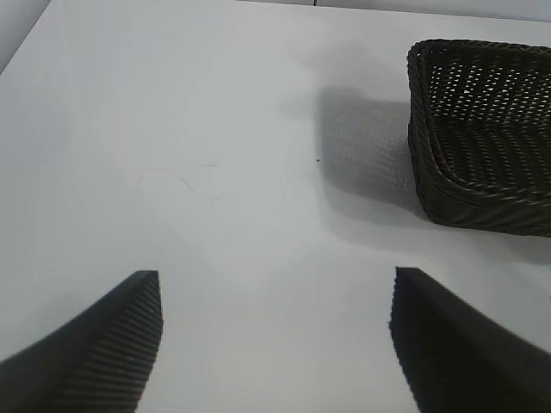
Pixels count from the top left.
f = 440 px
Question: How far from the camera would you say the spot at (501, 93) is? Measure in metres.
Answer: 0.485 m

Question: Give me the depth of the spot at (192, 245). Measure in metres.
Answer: 0.397 m

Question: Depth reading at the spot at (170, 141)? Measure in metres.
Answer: 0.473 m

